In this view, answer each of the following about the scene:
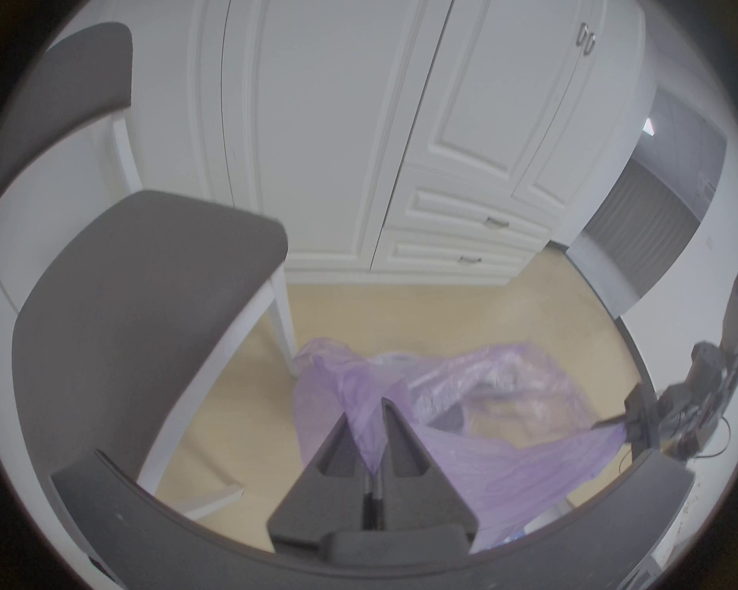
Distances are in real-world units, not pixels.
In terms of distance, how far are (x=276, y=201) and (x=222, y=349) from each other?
40.5 cm

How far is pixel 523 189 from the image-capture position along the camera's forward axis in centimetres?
51.1

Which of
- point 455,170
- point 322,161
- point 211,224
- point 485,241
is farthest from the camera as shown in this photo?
point 485,241

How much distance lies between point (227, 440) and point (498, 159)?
1.004 m

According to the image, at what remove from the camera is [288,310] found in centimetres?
29.8

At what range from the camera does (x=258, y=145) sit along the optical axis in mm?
335

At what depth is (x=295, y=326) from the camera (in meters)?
0.603

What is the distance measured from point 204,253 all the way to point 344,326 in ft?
1.679

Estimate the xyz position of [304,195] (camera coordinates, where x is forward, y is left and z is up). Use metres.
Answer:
(0.451, 0.158, 0.243)

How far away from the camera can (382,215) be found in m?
0.537

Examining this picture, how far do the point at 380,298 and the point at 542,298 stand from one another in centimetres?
106.2

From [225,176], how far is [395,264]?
564 millimetres

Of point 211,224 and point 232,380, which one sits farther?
point 232,380

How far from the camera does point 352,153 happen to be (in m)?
0.393

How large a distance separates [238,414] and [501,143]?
969 mm

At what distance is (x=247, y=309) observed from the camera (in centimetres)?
20.0

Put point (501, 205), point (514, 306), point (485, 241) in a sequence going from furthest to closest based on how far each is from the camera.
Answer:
point (514, 306) > point (485, 241) > point (501, 205)

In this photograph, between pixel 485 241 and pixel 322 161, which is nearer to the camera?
pixel 322 161

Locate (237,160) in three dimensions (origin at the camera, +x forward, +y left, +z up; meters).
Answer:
(0.345, 0.288, 0.293)

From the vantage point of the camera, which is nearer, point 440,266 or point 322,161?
point 322,161

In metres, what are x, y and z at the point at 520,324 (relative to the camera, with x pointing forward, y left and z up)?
(0.818, -0.722, -0.140)

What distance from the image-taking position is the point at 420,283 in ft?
2.710

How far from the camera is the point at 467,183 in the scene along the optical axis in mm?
482
